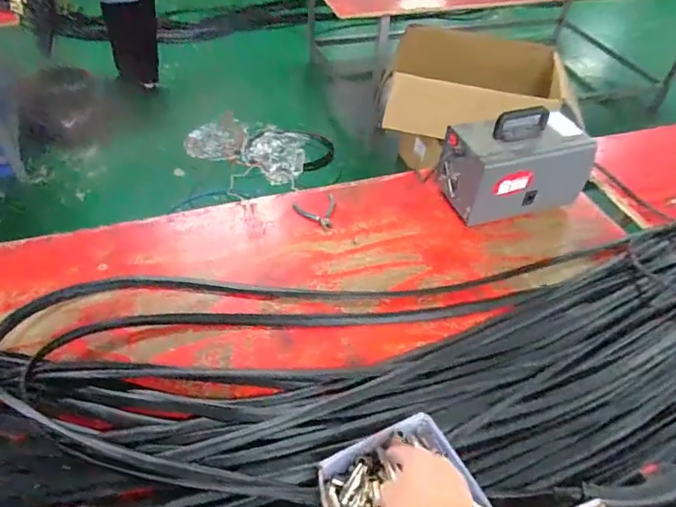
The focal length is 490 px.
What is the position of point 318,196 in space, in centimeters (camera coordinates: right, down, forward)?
(-4.6, -13.3, 114.0)

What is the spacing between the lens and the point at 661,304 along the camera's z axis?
96.2 centimetres

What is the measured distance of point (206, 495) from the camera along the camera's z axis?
2.266ft

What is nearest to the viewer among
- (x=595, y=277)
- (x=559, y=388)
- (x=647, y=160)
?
(x=559, y=388)

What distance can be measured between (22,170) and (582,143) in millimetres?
2311

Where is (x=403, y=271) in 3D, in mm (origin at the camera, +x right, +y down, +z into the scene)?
(136, 38, 1020)

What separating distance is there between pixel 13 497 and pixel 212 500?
258mm

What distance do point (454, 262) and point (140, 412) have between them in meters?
0.66

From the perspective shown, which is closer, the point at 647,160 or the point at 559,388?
the point at 559,388

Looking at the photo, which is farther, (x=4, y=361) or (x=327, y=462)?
(x=4, y=361)

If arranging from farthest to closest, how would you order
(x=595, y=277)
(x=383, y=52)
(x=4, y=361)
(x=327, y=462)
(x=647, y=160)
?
(x=383, y=52) → (x=647, y=160) → (x=595, y=277) → (x=4, y=361) → (x=327, y=462)

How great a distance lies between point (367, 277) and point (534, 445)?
0.42 meters

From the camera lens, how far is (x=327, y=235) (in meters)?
1.06

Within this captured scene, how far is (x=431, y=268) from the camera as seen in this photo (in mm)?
1032

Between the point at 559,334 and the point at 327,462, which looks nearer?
the point at 327,462

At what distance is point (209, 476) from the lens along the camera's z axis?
70.9 centimetres

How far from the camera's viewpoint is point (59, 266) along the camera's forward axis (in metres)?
1.00

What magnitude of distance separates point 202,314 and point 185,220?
0.926 feet

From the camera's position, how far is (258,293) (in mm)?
933

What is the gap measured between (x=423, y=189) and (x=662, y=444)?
0.68 m

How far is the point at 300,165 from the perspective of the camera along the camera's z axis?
2.48m

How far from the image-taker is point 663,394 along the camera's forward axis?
824mm

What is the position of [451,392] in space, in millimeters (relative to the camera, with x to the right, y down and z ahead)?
(185, 228, 810)
